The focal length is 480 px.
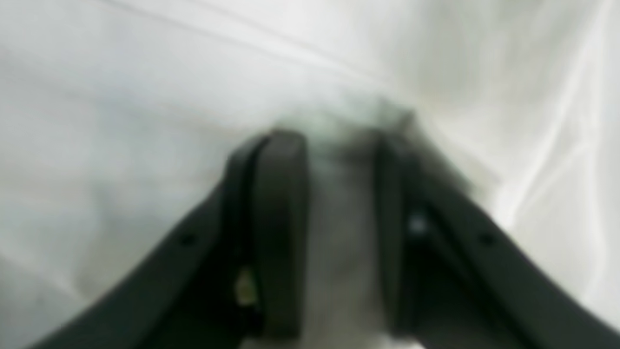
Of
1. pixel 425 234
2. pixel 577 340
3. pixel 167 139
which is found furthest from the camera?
pixel 167 139

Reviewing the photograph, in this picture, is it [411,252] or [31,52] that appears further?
[31,52]

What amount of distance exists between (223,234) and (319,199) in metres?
0.03

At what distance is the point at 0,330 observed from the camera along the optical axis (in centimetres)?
12.4

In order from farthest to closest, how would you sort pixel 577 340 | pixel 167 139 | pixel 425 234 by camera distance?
pixel 167 139, pixel 425 234, pixel 577 340

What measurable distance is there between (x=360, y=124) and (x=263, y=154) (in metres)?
0.03

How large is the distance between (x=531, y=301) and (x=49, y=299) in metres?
0.11

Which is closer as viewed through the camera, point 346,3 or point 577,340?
point 577,340

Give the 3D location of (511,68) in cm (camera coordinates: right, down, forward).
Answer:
(4.4, -2.3, 10.3)

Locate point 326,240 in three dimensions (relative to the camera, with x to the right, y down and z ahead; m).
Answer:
(0.004, 0.015, 0.108)

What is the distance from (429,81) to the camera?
0.11 m

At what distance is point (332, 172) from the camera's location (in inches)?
4.35

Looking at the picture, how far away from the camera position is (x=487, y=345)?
68 millimetres

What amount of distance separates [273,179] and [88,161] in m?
0.06

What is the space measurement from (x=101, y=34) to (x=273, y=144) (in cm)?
6.3

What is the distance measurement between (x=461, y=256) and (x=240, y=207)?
0.132 feet

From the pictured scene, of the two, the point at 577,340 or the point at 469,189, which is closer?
the point at 577,340

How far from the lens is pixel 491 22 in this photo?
10.4cm

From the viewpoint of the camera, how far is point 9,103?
13.3cm

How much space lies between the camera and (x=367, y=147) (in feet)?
0.36

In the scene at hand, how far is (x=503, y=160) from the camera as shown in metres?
0.10

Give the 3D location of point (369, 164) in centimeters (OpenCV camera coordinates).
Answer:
(1.4, -0.2, 11.0)

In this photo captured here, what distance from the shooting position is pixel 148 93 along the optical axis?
118mm
